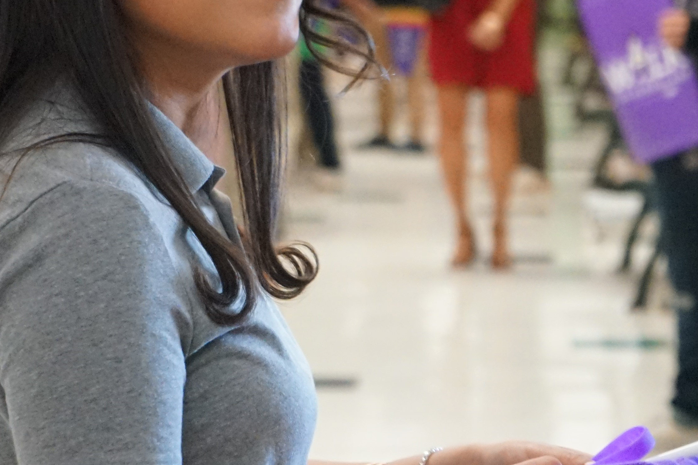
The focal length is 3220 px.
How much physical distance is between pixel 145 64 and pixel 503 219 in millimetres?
11158

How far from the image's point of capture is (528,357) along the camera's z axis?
35.5ft

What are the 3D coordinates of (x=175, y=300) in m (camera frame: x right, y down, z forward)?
(-0.12, 0.05, 2.23)

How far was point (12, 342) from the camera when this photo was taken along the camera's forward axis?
7.14 ft

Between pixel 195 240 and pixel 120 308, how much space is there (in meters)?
0.24

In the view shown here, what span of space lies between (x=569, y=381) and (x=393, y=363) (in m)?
0.78

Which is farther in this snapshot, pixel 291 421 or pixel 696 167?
pixel 696 167

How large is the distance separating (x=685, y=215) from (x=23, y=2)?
5.91 metres

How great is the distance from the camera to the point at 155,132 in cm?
241

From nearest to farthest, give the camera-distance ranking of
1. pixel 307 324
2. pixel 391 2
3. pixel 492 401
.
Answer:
1. pixel 492 401
2. pixel 307 324
3. pixel 391 2

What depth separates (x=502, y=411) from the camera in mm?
9472

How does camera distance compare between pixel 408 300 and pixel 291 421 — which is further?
pixel 408 300

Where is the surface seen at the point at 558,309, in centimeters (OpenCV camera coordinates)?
(79, 29, 1223)

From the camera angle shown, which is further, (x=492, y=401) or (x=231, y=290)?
(x=492, y=401)

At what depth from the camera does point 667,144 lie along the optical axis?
26.5 ft

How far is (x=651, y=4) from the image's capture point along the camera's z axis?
8.40 m

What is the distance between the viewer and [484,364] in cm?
1065

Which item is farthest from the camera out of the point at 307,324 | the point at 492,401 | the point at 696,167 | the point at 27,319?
the point at 307,324

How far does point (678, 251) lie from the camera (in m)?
8.38

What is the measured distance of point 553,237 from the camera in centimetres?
1526

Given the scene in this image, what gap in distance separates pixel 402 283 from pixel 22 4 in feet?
35.4

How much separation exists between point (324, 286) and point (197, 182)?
10.7 m

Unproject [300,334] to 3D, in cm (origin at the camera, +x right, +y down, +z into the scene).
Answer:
(-17, 37, 1155)
